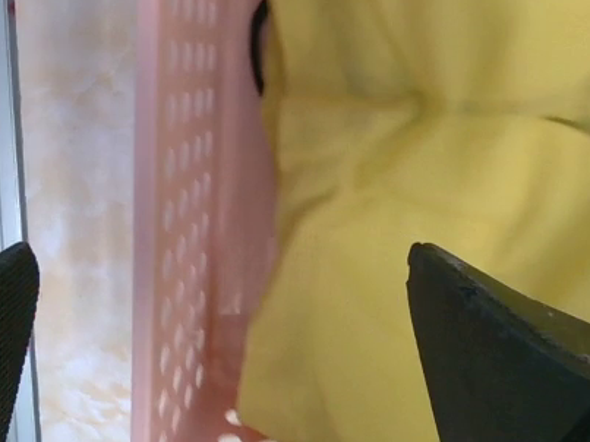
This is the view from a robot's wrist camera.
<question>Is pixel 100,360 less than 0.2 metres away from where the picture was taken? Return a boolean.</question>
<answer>false</answer>
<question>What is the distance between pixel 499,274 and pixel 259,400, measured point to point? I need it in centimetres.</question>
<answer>9.0 centimetres</answer>
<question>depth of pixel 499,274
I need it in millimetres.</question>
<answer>214 millimetres</answer>
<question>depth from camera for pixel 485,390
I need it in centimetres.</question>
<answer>11.1 centimetres</answer>
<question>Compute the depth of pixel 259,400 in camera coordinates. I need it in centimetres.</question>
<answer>22.1 centimetres</answer>
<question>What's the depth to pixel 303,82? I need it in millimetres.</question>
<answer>205 millimetres</answer>
